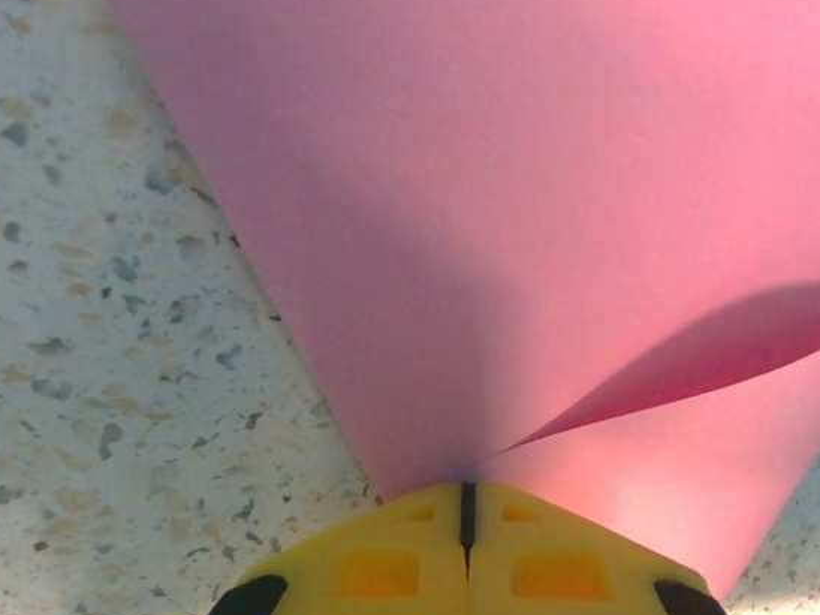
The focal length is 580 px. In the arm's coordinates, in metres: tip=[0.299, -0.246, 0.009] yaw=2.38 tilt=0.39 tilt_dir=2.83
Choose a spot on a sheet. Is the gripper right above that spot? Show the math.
Sheet: pixel (551, 196)
Where the gripper would land: (467, 510)
Offset right in the picture: about 0.012 m
Offset up in the picture: about 0.049 m
Picture right, in the arm's axes = (cos(yaw), sin(yaw)) = (cos(2.38), sin(2.38)) = (-0.724, 0.690)
Picture up, in the arm's axes = (-sin(yaw), cos(yaw)) = (-0.690, -0.724)
Move = offset right * picture right + offset up * picture up = 0.012 * (-0.724, 0.690) + 0.049 * (-0.690, -0.724) = (-0.042, -0.027) m
New position = tip + move = (0.299, -0.246) + (-0.042, -0.027) = (0.257, -0.273) m
Length of the move = sqrt((-0.042)^2 + (-0.027)^2) = 0.050 m
Lined up (within 0.02 m)? 0.050 >= 0.02, so no
